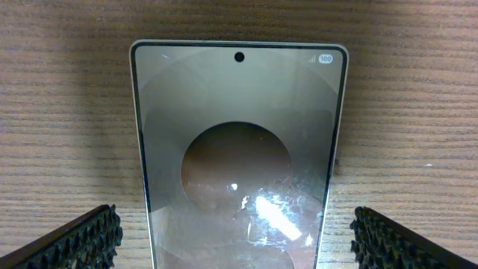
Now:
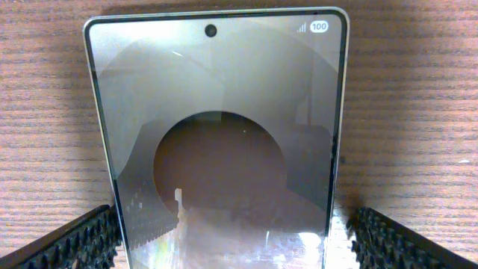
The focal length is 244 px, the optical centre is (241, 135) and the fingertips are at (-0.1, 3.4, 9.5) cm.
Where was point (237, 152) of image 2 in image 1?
[253, 155]
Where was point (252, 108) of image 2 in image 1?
[268, 121]
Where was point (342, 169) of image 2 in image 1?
[336, 170]
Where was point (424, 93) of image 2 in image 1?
[400, 111]
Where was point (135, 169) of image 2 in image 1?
[164, 168]
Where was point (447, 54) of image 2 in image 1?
[419, 81]
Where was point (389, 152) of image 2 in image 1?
[372, 156]
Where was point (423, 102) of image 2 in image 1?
[399, 118]
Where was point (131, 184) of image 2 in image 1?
[160, 181]
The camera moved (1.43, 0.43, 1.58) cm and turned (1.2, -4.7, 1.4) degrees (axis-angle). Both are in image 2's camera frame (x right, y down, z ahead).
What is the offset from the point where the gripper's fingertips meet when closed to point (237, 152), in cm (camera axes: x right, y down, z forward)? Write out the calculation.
In image 1: (253, 155)
Lens distortion: small
Corrected for the turn = (253, 155) rotated by (-1.2, 4.7, -1.4) degrees = (274, 160)
Disparity in x = 274 − 237 = 37 px
Pixels from centre = 274 − 241 = 33 px
Depth = (focal length × move right − pixels from centre × move ahead) ÷ disparity = (244 × 1.43 − 33 × 1.58) ÷ 37 = (348.92 − 52.14) ÷ 37 = 296.78 ÷ 37 = 8.0 cm
Right of the camera = (x − centre x) × depth ÷ focal length = (237 − 241) × 8.0 ÷ 244 = -0.1 cm
Down from the camera = (y − centre y) × depth ÷ focal length = (152 − 135) × 8.0 ÷ 244 = 0.6 cm
Offset = (right, down, depth) − fingertips = (-0.1, 0.6, 8.0) − (-0.1, 3.4, 9.5) = (0.0, -2.8, -1.5) cm
Is that point where the fingertips would close? no
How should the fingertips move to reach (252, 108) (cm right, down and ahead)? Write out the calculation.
In image 1: (268, 121)
Lens distortion: small
Corrected for the turn = (268, 121) rotated by (-1.2, 4.7, -1.4) degrees = (288, 125)
Disparity in x = 288 − 252 = 36 px
Pixels from centre = 288 − 241 = 47 px
Depth = (focal length × move right − pixels from centre × move ahead) ÷ disparity = (244 × 1.43 − 47 × 1.58) ÷ 36 = (348.92 − 74.26) ÷ 36 = 274.66 ÷ 36 = 7.6 cm
Right of the camera = (x − centre x) × depth ÷ focal length = (252 − 241) × 7.6 ÷ 244 = 0.3 cm
Down from the camera = (y − centre y) × depth ÷ focal length = (108 − 135) × 7.6 ÷ 244 = -0.8 cm
Offset = (right, down, depth) − fingertips = (0.3, -0.8, 7.6) − (-0.1, 3.4, 9.5) = (0.4, -4.2, -1.9) cm
Is that point where the fingertips would close? no
